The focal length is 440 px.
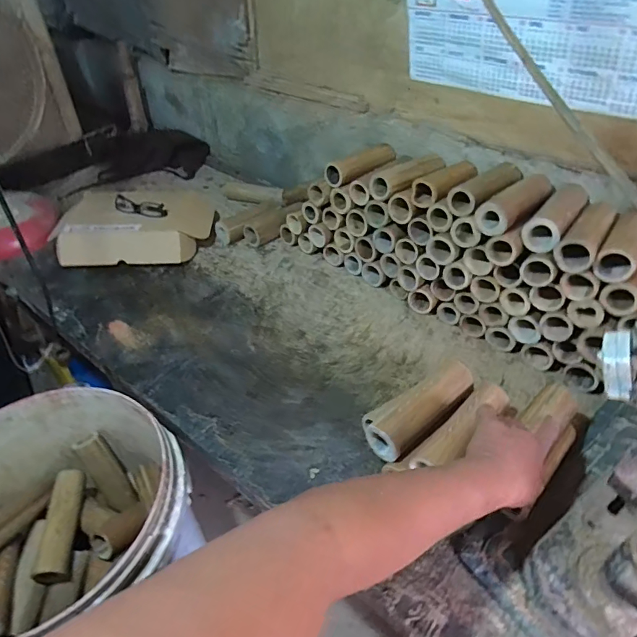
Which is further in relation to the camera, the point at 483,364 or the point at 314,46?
the point at 314,46

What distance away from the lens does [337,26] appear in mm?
1001

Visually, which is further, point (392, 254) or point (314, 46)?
point (314, 46)

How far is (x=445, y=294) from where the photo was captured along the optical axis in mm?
894

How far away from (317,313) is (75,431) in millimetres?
522

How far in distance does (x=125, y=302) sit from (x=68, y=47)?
55.23 inches

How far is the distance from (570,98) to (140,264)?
2.955 feet

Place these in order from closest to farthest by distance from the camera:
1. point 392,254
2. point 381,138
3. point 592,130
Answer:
point 592,130 < point 392,254 < point 381,138

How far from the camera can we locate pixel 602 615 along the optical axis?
0.473 metres

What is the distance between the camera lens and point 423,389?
0.636m

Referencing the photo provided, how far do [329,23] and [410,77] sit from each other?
0.804ft

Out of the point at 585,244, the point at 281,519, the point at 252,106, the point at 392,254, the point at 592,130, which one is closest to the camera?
the point at 281,519

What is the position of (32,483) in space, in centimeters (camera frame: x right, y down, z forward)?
(-52.9, 30.5, 82.2)

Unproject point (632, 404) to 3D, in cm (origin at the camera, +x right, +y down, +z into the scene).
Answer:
(51.8, 14.2, 73.3)

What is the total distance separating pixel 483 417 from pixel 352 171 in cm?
60.9

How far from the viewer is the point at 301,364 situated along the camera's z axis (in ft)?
2.634

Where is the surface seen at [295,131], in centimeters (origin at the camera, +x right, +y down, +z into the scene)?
(-6.0, -49.3, 117.2)

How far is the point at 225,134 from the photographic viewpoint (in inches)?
53.38

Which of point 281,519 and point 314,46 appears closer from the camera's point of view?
point 281,519

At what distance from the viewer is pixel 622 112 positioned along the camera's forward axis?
697mm

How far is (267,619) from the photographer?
26.4 cm

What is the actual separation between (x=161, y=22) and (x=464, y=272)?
1150mm

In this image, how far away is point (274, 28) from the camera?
1.105 m
